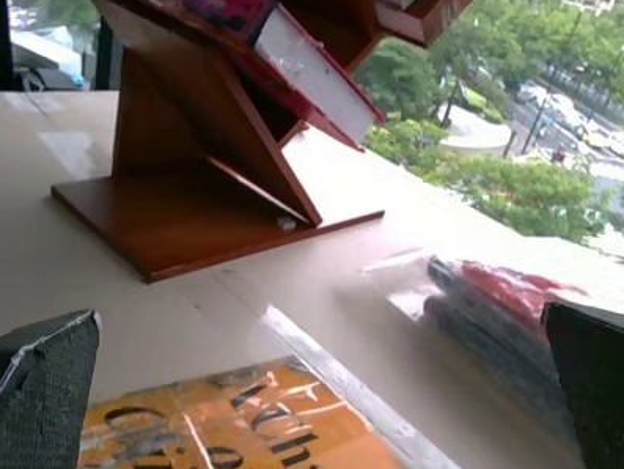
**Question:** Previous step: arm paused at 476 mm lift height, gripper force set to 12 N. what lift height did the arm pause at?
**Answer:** 476 mm

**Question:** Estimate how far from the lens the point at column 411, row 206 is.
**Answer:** 72.1 cm.

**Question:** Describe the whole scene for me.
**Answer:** A brown wooden stand holding thick books sits on a pale surface by a window. In front are an orange item with black lettering and a clear plastic package with dark and red contents, with dark gripper fingers at both sides of the frame. Outside there are green trees and a road with cars.

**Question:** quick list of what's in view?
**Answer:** A wooden stand with books, an orange item with black print, a clear plastic package with dark and red contents, dark gripper fingers, and trees and cars outside.

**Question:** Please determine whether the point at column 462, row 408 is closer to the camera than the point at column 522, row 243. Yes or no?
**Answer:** Yes.

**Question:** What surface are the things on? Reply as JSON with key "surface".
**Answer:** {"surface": "pale, off-white flat surface"}

